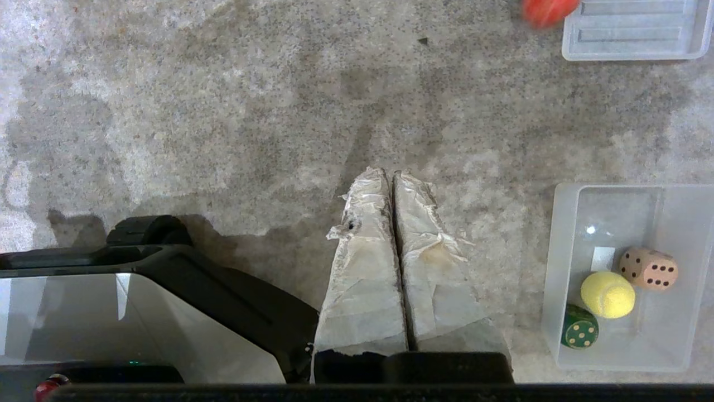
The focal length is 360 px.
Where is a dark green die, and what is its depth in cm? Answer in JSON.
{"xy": [580, 331], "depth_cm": 52.9}
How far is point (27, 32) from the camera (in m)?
0.532
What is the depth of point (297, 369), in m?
0.393
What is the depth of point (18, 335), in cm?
35.4
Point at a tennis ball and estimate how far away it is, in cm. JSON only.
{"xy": [608, 294], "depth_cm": 51.3}
